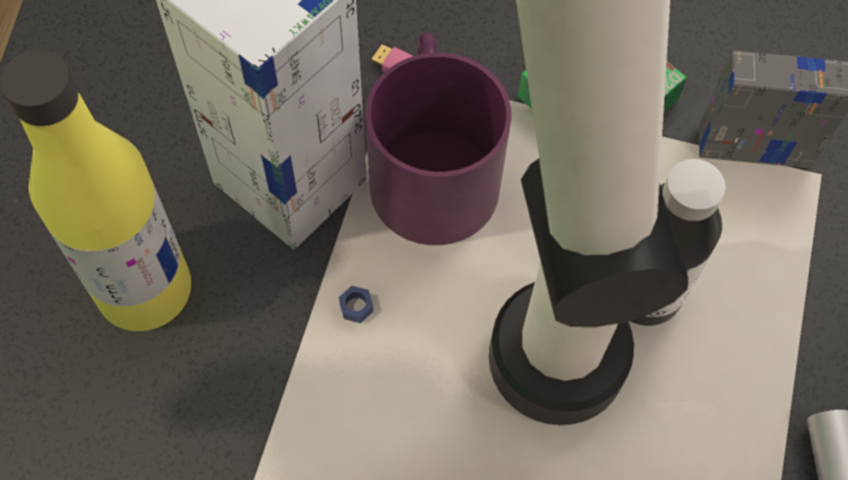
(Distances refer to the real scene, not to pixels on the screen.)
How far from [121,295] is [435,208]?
19.0 centimetres

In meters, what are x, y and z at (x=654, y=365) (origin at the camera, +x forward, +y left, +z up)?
(0.685, -0.141, -0.077)

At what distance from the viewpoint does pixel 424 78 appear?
693 millimetres

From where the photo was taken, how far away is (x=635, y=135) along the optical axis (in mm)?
400

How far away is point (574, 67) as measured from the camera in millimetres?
356

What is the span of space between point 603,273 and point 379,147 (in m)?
0.201

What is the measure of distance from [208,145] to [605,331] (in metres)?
0.269

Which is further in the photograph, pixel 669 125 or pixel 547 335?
pixel 669 125

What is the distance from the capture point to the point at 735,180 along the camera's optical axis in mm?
743

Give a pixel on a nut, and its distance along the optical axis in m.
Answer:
[351,295], 0.695 m

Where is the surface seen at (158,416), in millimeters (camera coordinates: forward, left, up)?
(666, 159, -105)

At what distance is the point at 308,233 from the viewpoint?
2.349ft

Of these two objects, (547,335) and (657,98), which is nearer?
(657,98)

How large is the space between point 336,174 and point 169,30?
0.151m

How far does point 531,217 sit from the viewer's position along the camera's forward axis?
1.731 ft

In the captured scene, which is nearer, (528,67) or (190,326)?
(528,67)

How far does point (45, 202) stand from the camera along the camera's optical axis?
0.559m

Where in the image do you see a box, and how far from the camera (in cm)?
[774, 109], 69.0 cm

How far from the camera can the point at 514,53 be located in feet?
2.581
